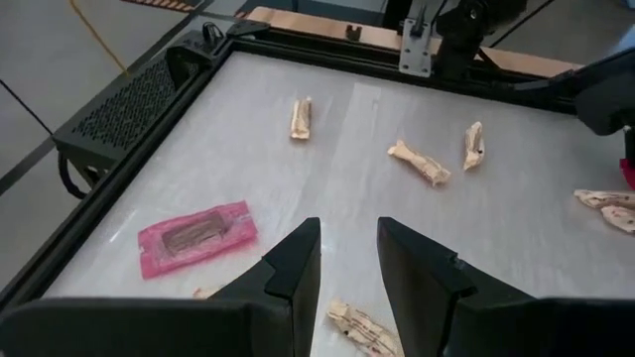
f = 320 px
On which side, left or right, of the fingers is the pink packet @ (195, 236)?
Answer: left
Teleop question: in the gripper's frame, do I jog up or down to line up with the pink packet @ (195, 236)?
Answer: down
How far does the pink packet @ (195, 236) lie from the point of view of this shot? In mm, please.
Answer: 321
